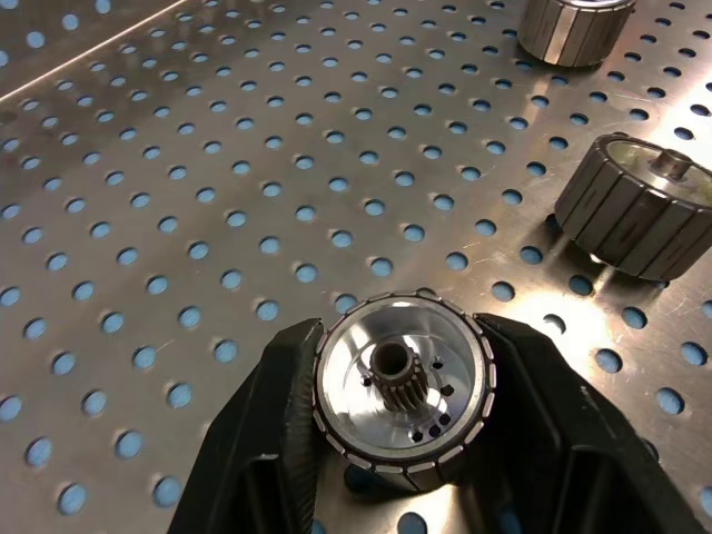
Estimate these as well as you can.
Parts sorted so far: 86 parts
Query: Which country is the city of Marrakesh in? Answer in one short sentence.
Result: Marrakesh is in Morocco.
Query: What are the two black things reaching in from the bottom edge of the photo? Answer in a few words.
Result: The gripper's fingers
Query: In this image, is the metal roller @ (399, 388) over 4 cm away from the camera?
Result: Yep.
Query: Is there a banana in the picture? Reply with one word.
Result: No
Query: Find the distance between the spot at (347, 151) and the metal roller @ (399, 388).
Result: Measured point to point, the spot at (347, 151) and the metal roller @ (399, 388) are 9.3 cm apart.
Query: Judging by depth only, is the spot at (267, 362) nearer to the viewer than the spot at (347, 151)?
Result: Yep.
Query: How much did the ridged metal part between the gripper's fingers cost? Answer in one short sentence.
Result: The photo doesn't show what it cost, so I can't tell.
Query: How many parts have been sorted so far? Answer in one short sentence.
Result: So far, 86 parts have been sorted.
